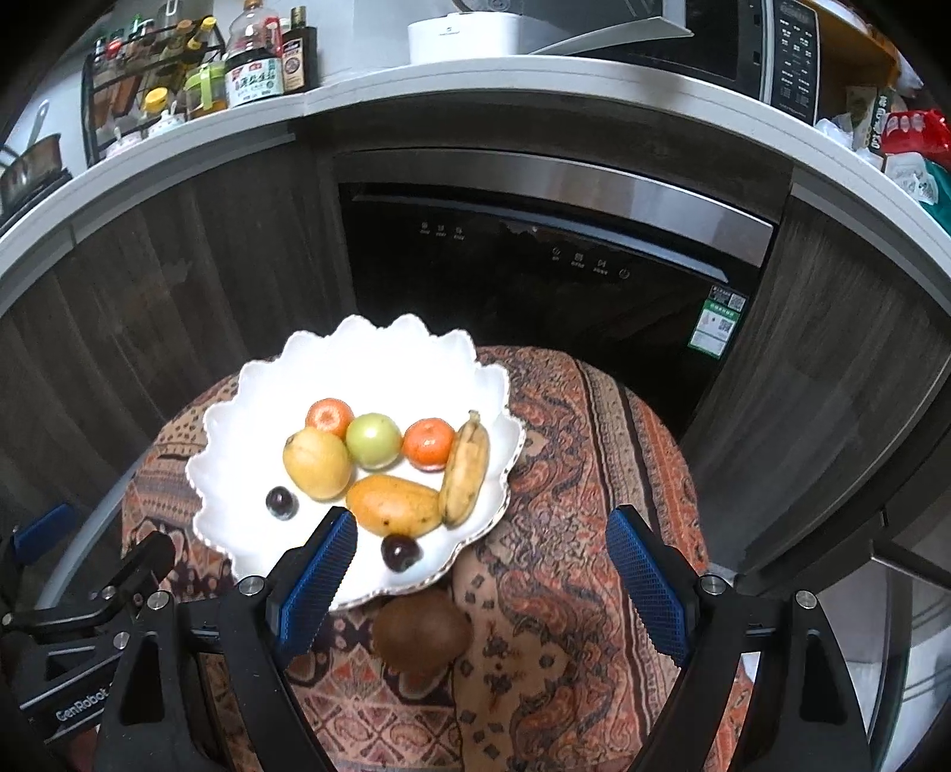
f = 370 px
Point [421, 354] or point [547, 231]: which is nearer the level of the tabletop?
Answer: point [421, 354]
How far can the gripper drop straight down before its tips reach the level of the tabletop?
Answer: about 151 millimeters
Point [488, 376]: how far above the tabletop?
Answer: about 61 millimeters
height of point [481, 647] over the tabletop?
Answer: about 0 millimeters
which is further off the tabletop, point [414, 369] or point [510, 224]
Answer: point [510, 224]
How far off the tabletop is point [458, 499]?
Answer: about 44 millimeters
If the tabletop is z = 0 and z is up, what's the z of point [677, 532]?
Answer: about 0 millimeters
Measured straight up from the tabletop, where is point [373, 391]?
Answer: about 15 millimeters
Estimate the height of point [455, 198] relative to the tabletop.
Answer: about 153 millimeters
